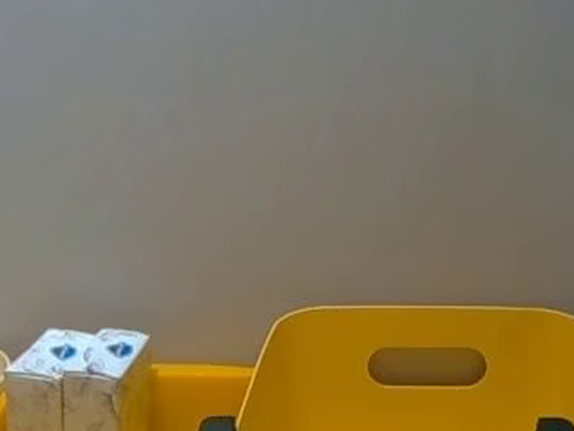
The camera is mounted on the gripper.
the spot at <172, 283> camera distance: 0.49 m
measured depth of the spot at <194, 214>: 0.48 m
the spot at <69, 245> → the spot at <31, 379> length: 0.10 m
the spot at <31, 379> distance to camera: 0.43 m
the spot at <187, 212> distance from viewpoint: 0.48 m
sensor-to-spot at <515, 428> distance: 0.47 m
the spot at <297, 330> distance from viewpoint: 0.46 m
